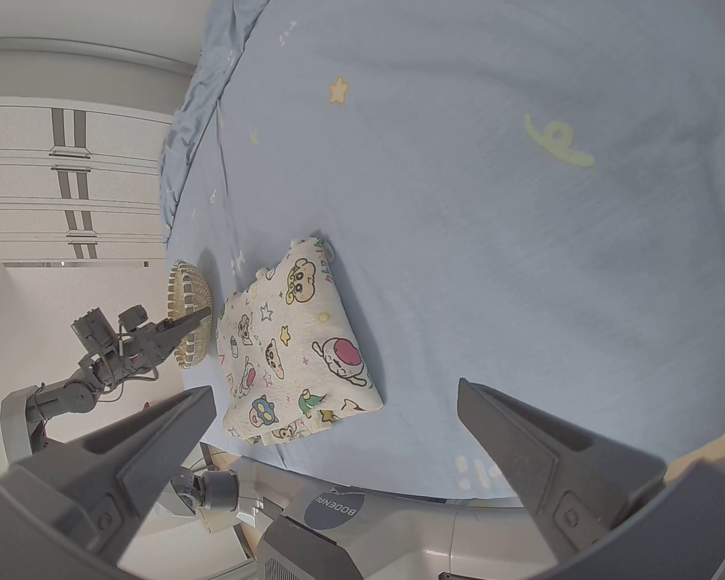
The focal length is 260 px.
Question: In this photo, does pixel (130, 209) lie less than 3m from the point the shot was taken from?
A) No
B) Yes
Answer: B)

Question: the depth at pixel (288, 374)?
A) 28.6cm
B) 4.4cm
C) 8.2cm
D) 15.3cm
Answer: A)

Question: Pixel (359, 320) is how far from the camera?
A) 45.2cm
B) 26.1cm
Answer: B)

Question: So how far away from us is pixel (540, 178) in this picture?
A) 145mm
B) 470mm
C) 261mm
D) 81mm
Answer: A)

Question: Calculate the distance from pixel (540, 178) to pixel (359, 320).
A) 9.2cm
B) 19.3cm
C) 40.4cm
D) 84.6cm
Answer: B)

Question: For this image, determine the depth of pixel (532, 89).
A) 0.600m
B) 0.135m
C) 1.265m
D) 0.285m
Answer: B)

